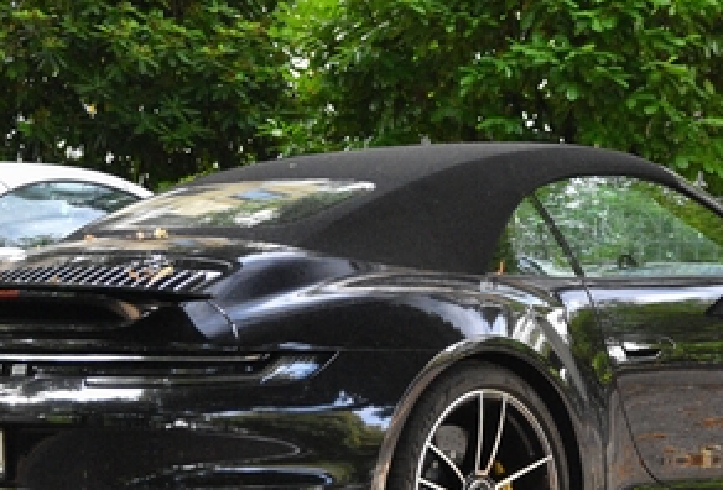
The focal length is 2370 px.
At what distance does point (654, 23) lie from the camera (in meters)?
12.1

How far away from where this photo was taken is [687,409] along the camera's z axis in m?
7.01

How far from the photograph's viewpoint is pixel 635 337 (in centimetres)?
685

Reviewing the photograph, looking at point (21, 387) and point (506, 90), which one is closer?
point (21, 387)

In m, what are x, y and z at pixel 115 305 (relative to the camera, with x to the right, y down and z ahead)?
(-0.63, 0.15, 6.03)

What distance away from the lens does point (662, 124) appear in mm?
12089

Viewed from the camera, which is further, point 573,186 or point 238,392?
point 573,186

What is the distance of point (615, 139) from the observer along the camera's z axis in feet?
39.7

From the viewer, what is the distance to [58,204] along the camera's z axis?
30.3 feet

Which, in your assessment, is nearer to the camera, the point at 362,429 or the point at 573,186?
the point at 362,429

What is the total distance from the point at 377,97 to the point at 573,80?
117 centimetres

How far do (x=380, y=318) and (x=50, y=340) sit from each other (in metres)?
0.86

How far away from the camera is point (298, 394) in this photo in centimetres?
597

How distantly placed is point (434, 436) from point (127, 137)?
10.0 metres

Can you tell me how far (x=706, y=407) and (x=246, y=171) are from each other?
1.61 m

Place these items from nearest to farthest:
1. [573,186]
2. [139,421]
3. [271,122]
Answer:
[139,421] < [573,186] < [271,122]

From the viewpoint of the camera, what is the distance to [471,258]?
21.8ft

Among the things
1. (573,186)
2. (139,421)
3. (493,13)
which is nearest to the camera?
(139,421)

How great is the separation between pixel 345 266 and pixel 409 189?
48 cm

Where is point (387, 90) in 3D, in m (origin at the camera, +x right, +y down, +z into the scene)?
(0.14, -0.82, 12.53)

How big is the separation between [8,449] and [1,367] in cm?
23

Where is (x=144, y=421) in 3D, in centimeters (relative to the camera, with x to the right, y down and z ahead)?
(-54, 44, 593)

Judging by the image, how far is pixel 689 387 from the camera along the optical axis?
7.03 metres
